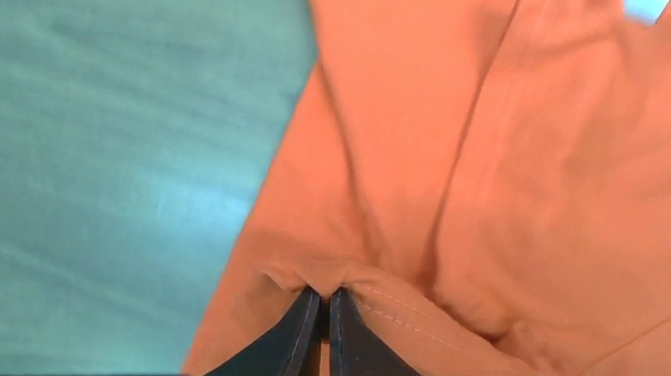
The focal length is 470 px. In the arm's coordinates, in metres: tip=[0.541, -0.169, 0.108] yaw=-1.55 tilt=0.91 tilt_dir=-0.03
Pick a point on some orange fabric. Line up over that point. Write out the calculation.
Orange fabric: at (498, 166)
Spot straight below the gripper: (323, 284)
Gap right in the picture ≈ 0.084 m
Gap up in the picture ≈ 0.056 m
Picture right, in the arm's axes = (cos(yaw), sin(yaw)) = (cos(-1.55), sin(-1.55)) = (0.021, -1.000)
Picture up, in the arm's axes = (-sin(yaw), cos(yaw)) = (1.000, 0.021)
Move = gap right * picture right + gap up * picture up = 0.084 * (0.021, -1.000) + 0.056 * (1.000, 0.021) = (0.058, -0.083) m
New position = tip + move = (0.541, -0.169) + (0.058, -0.083) = (0.599, -0.252) m
Length of the move = sqrt(0.058^2 + (-0.083)^2) = 0.101 m
Lined up before the move (within 0.02 m)? 0.101 >= 0.02, so no
